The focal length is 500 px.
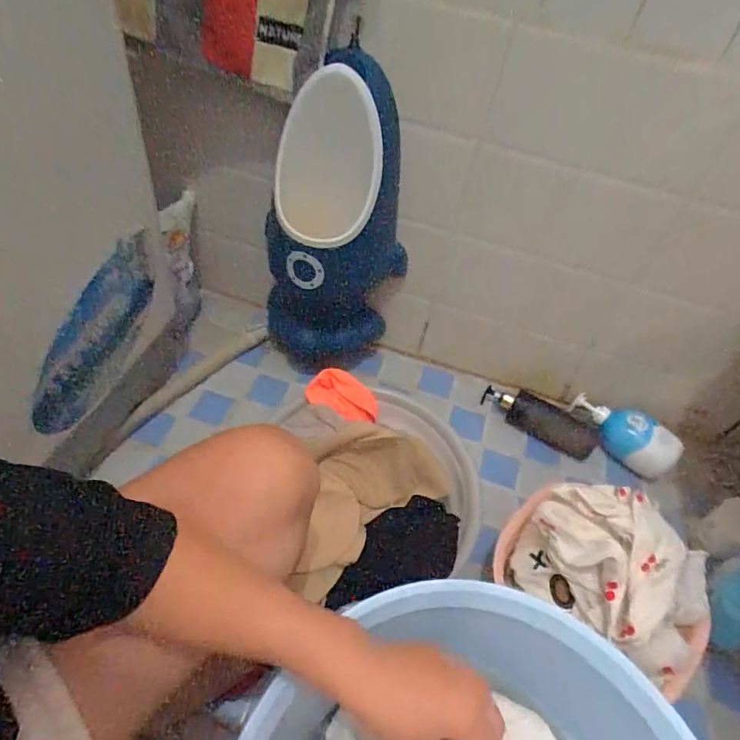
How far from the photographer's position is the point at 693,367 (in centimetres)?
91.8

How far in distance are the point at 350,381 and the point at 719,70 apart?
65.3 centimetres

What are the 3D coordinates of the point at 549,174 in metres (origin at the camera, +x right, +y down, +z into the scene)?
(0.275, -0.299, 0.764)

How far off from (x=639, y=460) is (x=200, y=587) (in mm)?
827

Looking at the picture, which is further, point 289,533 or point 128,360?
point 128,360

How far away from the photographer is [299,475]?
424 millimetres

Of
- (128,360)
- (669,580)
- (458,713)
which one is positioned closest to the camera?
(458,713)

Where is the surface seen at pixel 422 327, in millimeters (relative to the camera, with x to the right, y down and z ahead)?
(107, -89, 1031)

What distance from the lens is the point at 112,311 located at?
0.682 metres

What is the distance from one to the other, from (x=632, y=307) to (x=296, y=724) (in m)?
0.816

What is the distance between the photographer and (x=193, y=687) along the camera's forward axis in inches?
25.17

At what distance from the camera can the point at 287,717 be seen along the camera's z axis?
475mm

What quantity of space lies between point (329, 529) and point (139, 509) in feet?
1.011

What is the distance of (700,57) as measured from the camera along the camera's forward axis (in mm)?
642

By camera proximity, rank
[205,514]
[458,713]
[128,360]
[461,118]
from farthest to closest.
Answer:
[128,360], [461,118], [205,514], [458,713]

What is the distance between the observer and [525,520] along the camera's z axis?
0.721m

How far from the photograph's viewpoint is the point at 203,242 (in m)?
0.948

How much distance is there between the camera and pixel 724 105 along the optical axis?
66.7 cm

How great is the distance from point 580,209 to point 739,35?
0.266 metres

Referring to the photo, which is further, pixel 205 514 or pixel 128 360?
pixel 128 360

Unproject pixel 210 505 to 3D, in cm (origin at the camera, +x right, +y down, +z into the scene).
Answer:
(-12.8, 10.9, 40.2)

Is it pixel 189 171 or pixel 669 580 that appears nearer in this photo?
pixel 669 580

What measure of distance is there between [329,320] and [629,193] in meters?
0.585
